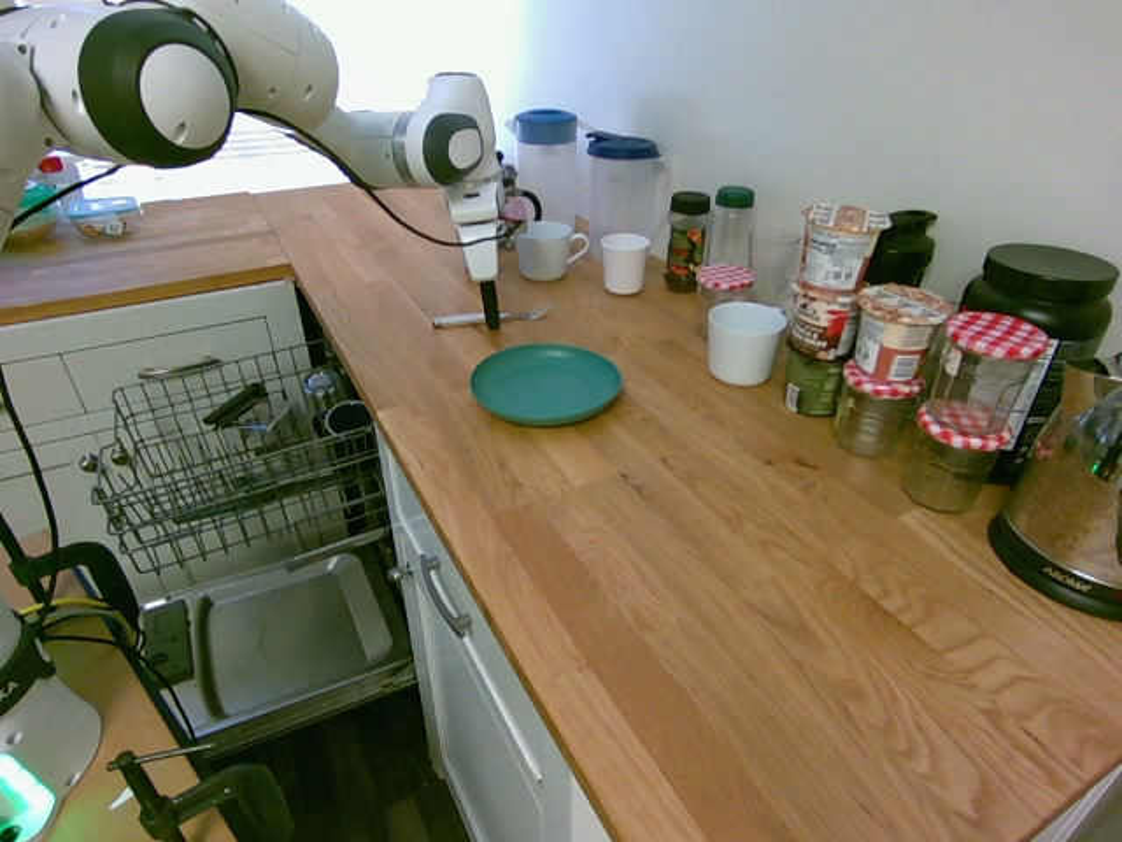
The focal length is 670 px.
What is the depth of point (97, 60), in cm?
44.6
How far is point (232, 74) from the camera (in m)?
0.51
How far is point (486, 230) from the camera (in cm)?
90.6
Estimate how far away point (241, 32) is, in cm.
55.3
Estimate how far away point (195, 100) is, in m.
0.48
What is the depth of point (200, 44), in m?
0.48
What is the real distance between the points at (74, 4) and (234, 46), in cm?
10.7
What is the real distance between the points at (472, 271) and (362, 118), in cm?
23.1
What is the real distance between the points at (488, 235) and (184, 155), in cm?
45.3
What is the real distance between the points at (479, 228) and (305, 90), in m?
0.31
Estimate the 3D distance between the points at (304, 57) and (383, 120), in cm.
23.5
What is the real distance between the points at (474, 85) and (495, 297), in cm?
28.0
